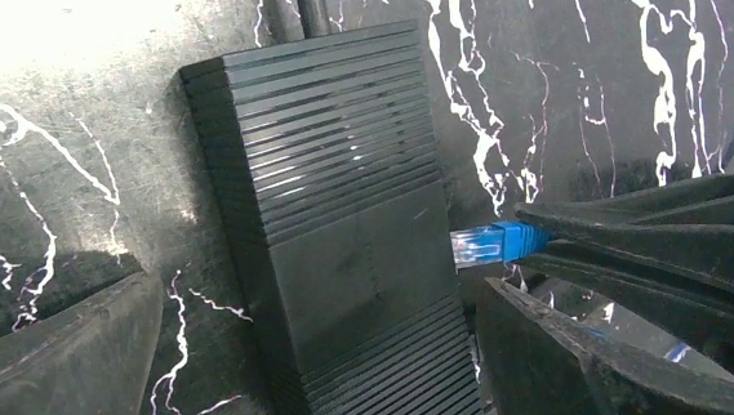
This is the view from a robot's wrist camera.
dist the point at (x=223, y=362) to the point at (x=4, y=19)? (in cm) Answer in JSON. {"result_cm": 11.0}
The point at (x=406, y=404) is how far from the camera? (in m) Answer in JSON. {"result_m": 0.180}
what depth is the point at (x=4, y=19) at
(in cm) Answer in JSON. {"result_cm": 12.7}
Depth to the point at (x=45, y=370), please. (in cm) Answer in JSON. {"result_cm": 8.4}
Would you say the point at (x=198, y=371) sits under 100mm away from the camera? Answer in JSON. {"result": false}
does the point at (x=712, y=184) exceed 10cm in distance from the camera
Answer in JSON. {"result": true}
